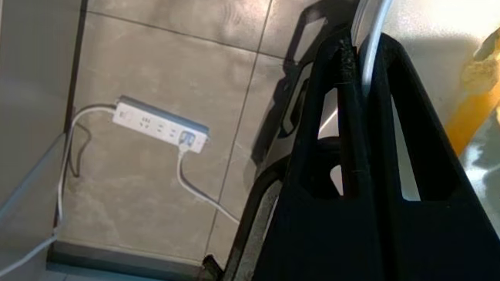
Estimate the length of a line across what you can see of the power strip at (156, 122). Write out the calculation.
Physical size: about 21.7 cm
Opposite edges: (115, 107), (205, 141)
Size in the image = sqrt((205 - 115)^2 + (141 - 107)^2) = 96 px
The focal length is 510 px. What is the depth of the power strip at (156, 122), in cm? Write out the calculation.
Distance from the camera = focal length * physical size / size in the image = 510 * 21.7 / 96 = 115.3 cm
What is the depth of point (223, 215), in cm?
130.4
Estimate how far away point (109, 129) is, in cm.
118.7
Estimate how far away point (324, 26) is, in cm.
112.7
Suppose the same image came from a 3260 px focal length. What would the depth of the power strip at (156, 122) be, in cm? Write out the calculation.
Distance from the camera = focal length * physical size / size in the image = 3260 * 21.7 / 96 = 736.9 cm
